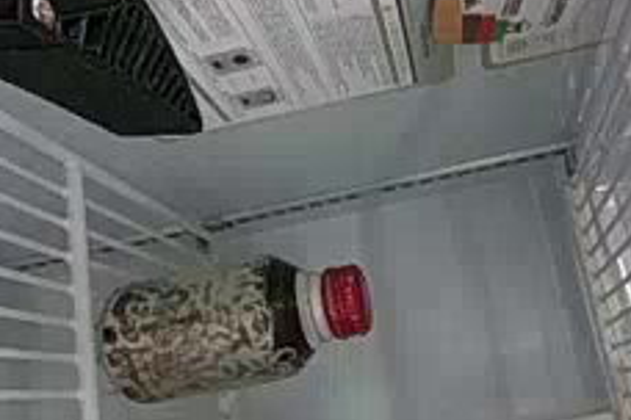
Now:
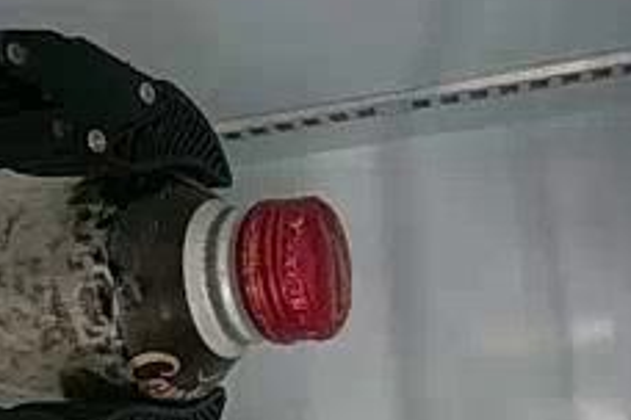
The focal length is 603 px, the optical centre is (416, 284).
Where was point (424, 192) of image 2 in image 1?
[393, 244]
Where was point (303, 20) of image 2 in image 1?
[319, 152]
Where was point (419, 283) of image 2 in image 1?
[395, 306]
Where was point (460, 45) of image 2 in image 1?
[413, 156]
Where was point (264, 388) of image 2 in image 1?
[292, 387]
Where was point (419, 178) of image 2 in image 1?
[389, 235]
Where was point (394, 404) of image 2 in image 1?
[385, 389]
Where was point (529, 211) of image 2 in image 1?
[465, 252]
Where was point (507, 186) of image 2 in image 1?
[449, 237]
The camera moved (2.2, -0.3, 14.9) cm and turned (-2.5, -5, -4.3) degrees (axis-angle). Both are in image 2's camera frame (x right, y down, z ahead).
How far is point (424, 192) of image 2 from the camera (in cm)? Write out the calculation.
In image 1: (393, 244)
Lens distortion: small
Corrected for the turn = (393, 244) rotated by (2.5, 5, 4.3) degrees = (450, 218)
Parallax in x = 450 − 424 = 26 px
Pixels from centre = 450 − 416 = 34 px
Depth = (focal length × move right − pixels from centre × move ahead) ÷ parallax = (603 × 2.2 − 34 × 14.9) ÷ 26 = (1326.6 − 506.6) ÷ 26 = 820 ÷ 26 = 31.5 cm
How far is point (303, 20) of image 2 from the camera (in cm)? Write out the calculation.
In image 1: (319, 152)
Lens distortion: small
Corrected for the turn = (319, 152) rotated by (2.5, 5, 4.3) degrees = (383, 121)
Parallax in y = 121 − 20 = 101 px
Pixels from centre = 121 − 284 = -163 px
Depth = (focal length × move down − pixels from centre × move ahead) ÷ parallax = (603 × (-0.3) − (-163) × 14.9) ÷ 101 = (-180.9 − (-2428.7)) ÷ 101 = 2247.8 ÷ 101 = 22.3 cm
